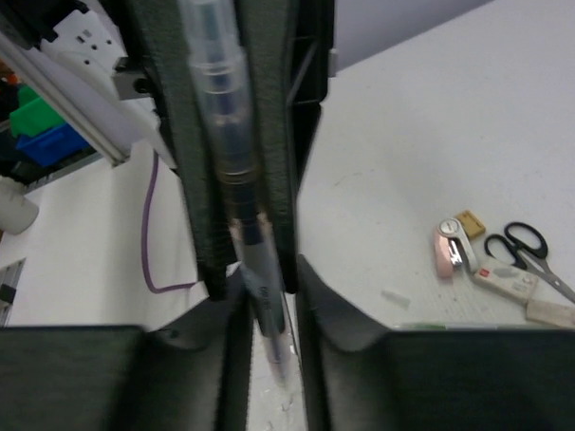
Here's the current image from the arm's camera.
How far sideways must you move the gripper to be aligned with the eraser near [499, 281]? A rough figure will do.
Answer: 9 inches to the right.
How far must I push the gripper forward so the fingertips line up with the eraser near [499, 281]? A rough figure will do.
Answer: 4 inches.
